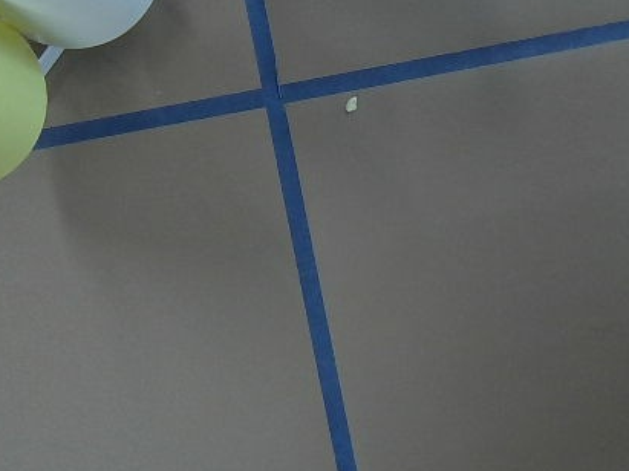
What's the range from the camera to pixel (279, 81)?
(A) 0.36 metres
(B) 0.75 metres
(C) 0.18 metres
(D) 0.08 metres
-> A
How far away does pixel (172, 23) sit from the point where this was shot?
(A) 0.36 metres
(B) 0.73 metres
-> A
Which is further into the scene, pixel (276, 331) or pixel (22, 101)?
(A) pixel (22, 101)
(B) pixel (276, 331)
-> B
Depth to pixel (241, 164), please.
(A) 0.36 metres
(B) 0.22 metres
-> A
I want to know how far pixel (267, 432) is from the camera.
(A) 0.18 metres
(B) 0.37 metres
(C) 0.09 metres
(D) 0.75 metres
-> B
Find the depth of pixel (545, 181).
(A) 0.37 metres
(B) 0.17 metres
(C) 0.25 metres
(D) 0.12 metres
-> A
